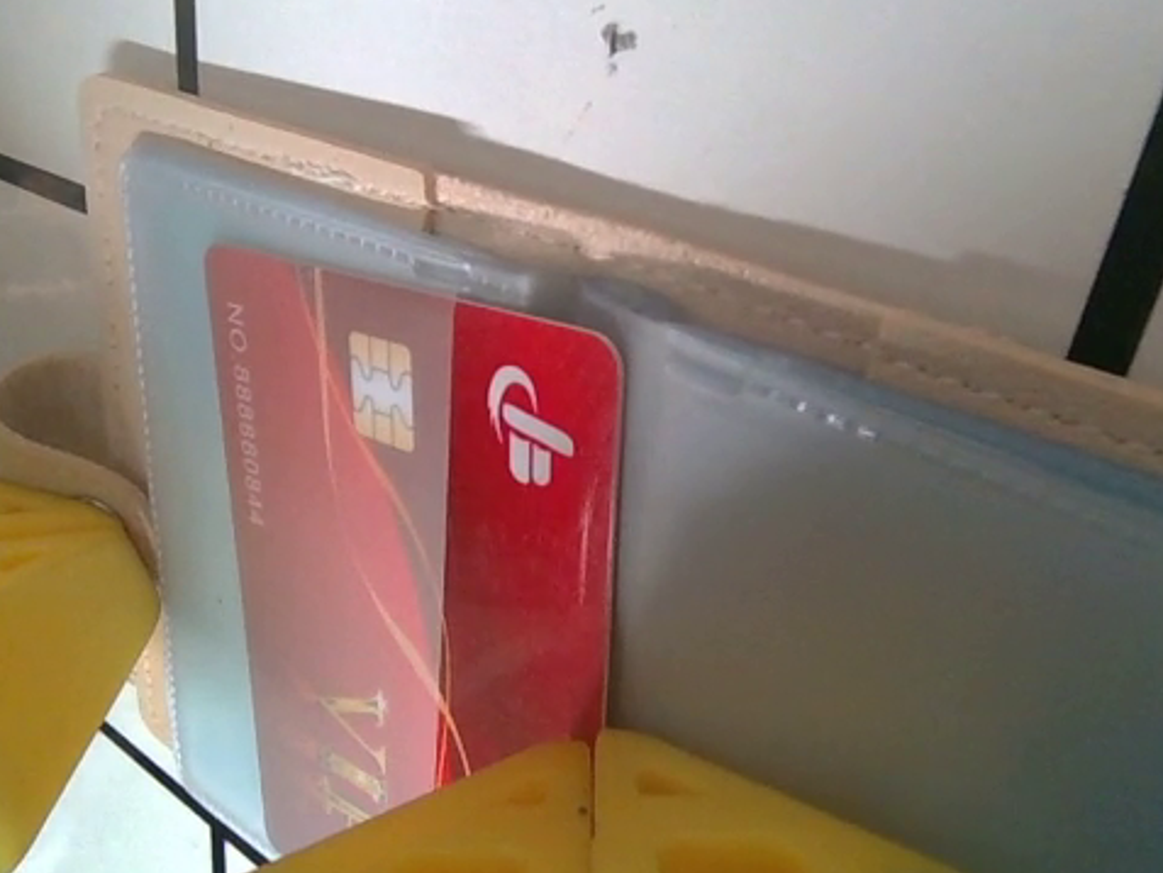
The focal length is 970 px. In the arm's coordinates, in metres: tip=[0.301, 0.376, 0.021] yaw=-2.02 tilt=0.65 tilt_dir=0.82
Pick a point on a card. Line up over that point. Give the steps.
Card: at (430, 547)
Spot straight below the gripper: (638, 749)
Offset right in the picture: about -0.020 m
Offset up in the picture: about 0.020 m
Picture right, in the arm's axes = (cos(yaw), sin(yaw)) = (cos(-2.02), sin(-2.02)) = (-0.434, -0.901)
Picture up, in the arm's axes = (-sin(yaw), cos(yaw)) = (0.901, -0.434)
Move = offset right * picture right + offset up * picture up = -0.020 * (-0.434, -0.901) + 0.020 * (0.901, -0.434) = (0.027, 0.009) m
Target = tip + move = (0.301, 0.376) + (0.027, 0.009) = (0.328, 0.385) m
Distance to move = sqrt(0.027^2 + 0.009^2) = 0.028 m
Lined up before the move (within 0.02 m)? 0.028 >= 0.02, so no
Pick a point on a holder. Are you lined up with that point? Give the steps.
Holder: at (964, 644)
Spot straight below the gripper: (638, 749)
Offset right in the picture: about 0.032 m
Offset up in the picture: about 0.023 m
Picture right, in the arm's axes = (cos(yaw), sin(yaw)) = (cos(-2.02), sin(-2.02)) = (-0.434, -0.901)
Picture up, in the arm's axes = (-sin(yaw), cos(yaw)) = (0.901, -0.434)
Move = offset right * picture right + offset up * picture up = 0.032 * (-0.434, -0.901) + 0.023 * (0.901, -0.434) = (0.007, -0.039) m
Target = tip + move = (0.301, 0.376) + (0.007, -0.039) = (0.308, 0.337) m
Distance to move = sqrt(0.007^2 + (-0.039)^2) = 0.040 m
Lined up (within 0.02 m)? 0.040 >= 0.02, so no
